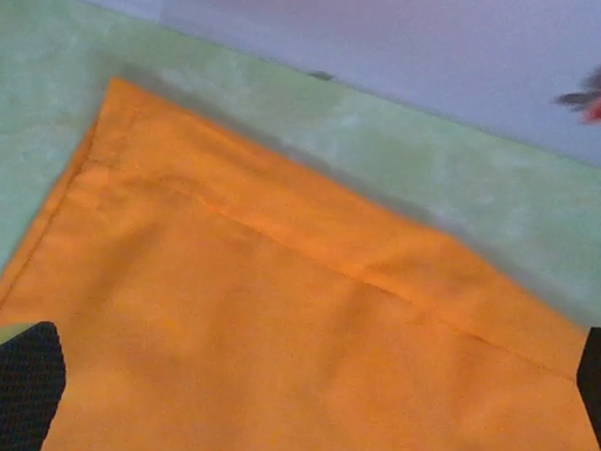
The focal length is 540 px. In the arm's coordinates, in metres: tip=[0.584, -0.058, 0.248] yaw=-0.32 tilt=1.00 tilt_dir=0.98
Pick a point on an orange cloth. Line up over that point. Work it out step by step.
Orange cloth: pixel (286, 343)
Spot straight below the gripper: (157, 370)
Gap right in the picture ~ 0.071 m
Gap up in the picture ~ 0.016 m
Picture right, in the arm's axes = (cos(yaw), sin(yaw)) = (cos(-0.32), sin(-0.32)) = (0.949, -0.315)
Picture up, in the arm's axes = (-sin(yaw), cos(yaw)) = (0.315, 0.949)
Move = gap right * picture right + gap up * picture up = 0.071 * (0.949, -0.315) + 0.016 * (0.315, 0.949) = (0.072, -0.007) m
Goal = tip + move = (0.584, -0.058) + (0.072, -0.007) = (0.656, -0.065) m
Distance to move = sqrt(0.072**2 + (-0.007)**2) = 0.072 m
Lined up already (within 0.02 m)? 0.072 >= 0.02, so no
